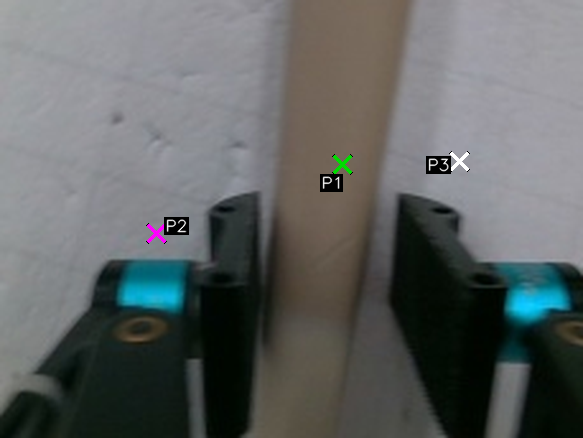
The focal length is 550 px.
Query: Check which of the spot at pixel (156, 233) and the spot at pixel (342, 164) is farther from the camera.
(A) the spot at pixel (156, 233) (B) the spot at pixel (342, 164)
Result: A
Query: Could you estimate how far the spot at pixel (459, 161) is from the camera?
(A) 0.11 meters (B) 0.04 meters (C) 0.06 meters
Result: A
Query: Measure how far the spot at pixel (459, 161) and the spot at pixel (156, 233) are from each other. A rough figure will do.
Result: 0.06 meters
